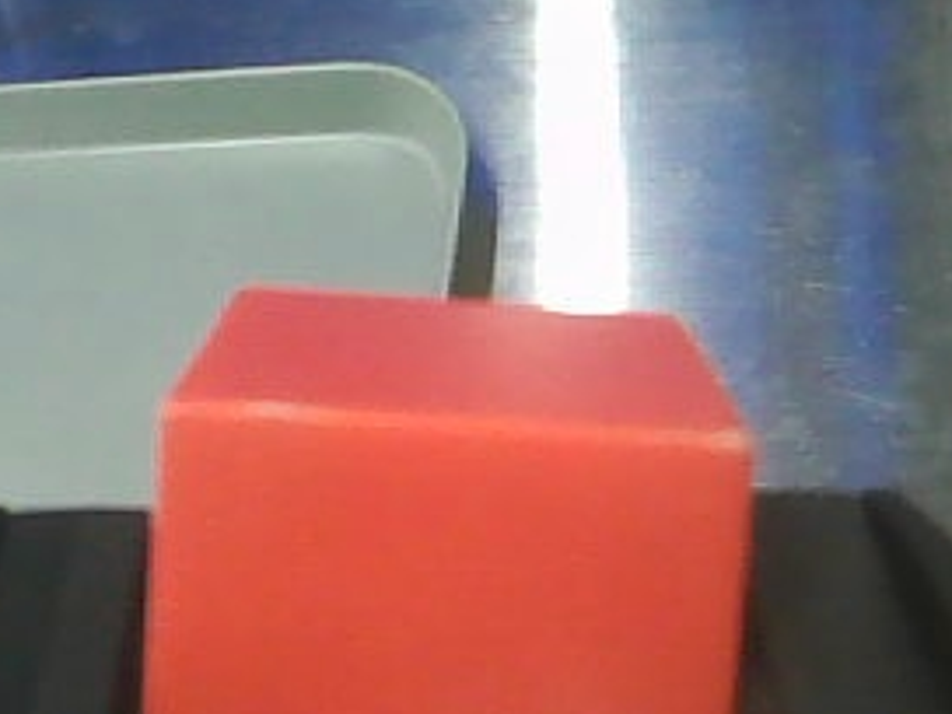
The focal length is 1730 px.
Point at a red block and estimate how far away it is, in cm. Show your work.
Location: (453, 645)
Endpoints: (148, 625), (738, 658)
Apparent size = √((738 - 148)² + (658 - 625)²) = 591 px
Physical size ≈ 3.4 cm
Depth = focal length · physical size / apparent size = 1730 · 3.4 / 591 = 10.0 cm
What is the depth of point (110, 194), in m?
0.42
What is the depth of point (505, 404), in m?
0.10
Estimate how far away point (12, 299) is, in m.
0.41
